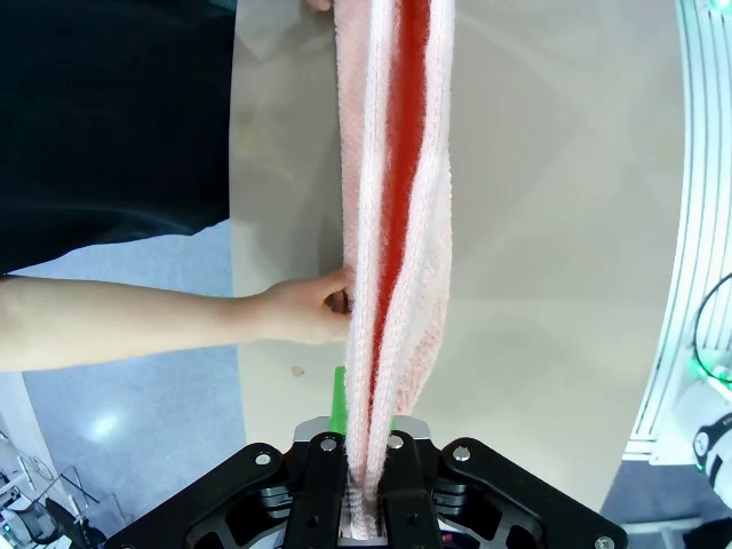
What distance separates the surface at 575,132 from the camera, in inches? 16.5 in
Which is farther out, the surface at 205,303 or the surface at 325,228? the surface at 325,228
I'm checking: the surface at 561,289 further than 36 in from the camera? no
